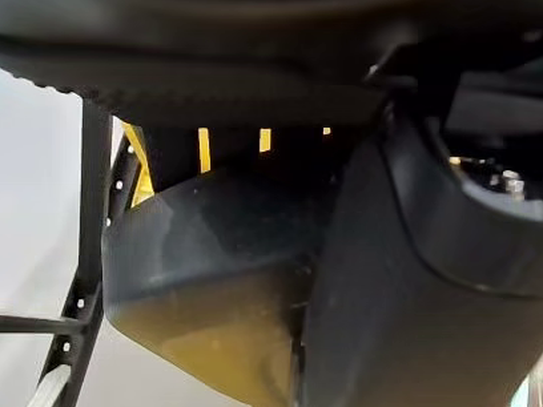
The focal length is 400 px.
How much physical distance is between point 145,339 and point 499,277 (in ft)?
0.252

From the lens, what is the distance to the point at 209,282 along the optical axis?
85 millimetres

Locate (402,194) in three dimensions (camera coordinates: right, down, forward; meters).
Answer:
(0.021, -0.001, 0.064)

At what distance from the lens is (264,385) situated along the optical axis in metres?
0.101

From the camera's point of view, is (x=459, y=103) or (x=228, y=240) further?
(x=228, y=240)

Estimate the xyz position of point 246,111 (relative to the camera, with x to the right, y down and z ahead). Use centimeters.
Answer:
(-0.4, -1.6, 6.9)

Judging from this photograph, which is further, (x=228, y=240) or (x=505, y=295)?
(x=228, y=240)

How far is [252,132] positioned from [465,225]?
0.163 ft

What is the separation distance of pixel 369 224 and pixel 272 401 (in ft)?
0.199

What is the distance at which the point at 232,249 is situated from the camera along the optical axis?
0.086 metres

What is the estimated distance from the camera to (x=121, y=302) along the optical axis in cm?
9.4

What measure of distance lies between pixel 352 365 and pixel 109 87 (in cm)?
6.4

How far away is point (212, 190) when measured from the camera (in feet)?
0.311

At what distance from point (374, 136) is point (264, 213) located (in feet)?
0.099

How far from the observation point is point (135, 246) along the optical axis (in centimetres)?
9.8

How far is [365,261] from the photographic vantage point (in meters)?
0.072

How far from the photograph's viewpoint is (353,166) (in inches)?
2.86

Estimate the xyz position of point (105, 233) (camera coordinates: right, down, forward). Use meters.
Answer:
(-0.045, 0.008, 0.110)

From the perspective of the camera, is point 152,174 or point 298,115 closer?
point 298,115

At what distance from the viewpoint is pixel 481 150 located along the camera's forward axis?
0.211ft
